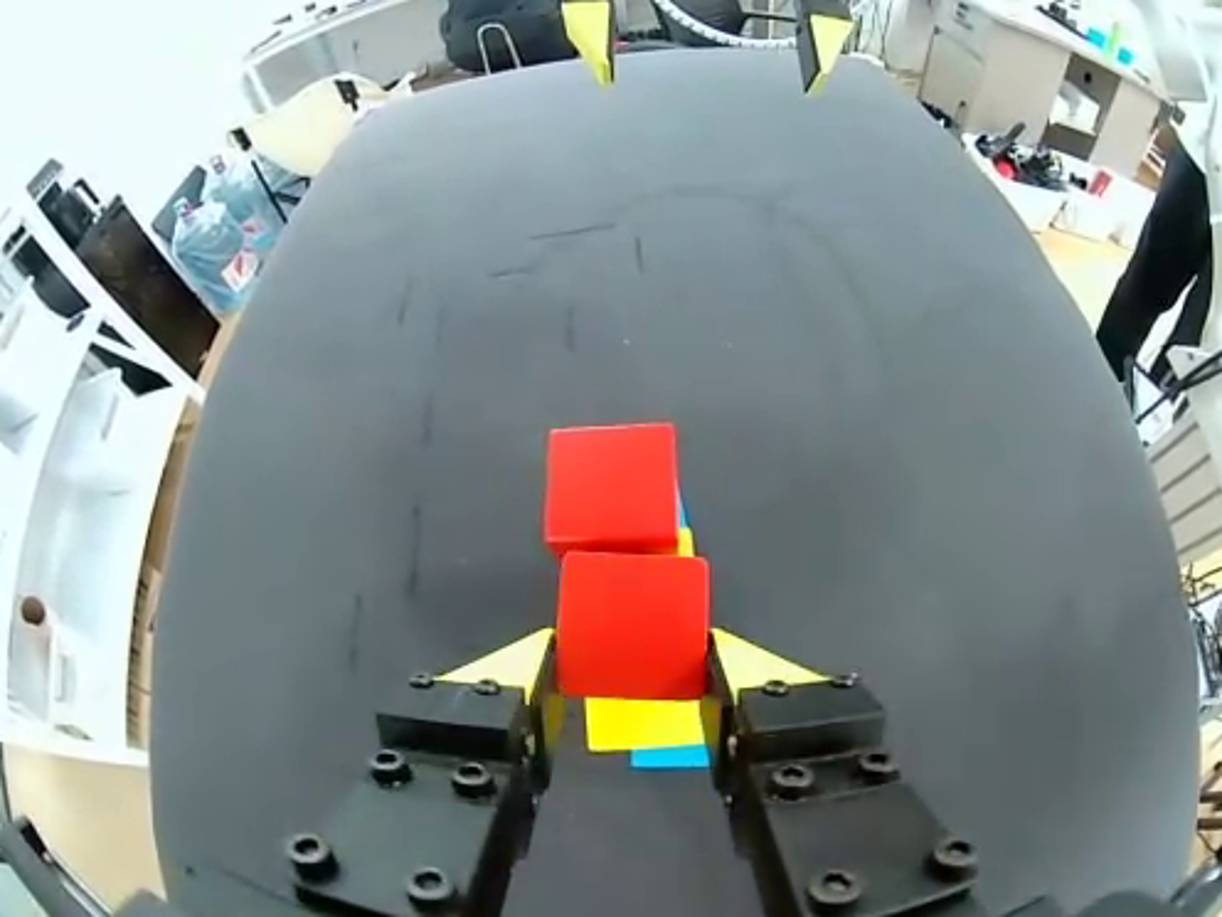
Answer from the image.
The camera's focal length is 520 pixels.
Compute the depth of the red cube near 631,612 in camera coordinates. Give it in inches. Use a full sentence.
The red cube near 631,612 appears at a camera distance of 4.0 in.

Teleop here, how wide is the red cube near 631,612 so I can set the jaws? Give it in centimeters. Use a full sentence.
The width of the red cube near 631,612 is 3.1 cm.

